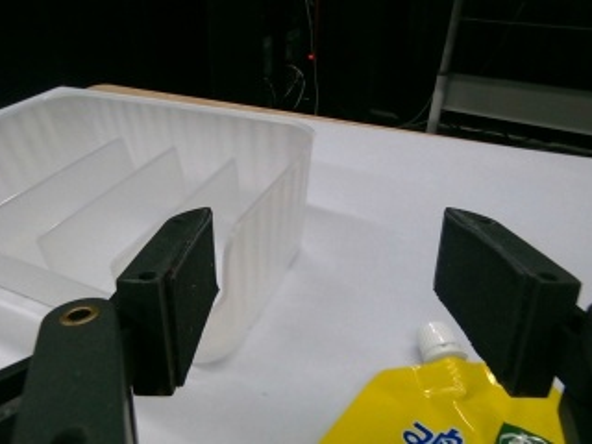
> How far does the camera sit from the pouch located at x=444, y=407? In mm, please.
189 millimeters
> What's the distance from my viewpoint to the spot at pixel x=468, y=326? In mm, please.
87 millimeters
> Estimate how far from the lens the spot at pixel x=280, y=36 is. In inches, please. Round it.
74 inches
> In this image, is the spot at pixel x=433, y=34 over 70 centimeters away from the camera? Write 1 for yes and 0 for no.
1
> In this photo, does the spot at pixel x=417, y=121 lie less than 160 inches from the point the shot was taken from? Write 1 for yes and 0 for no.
1
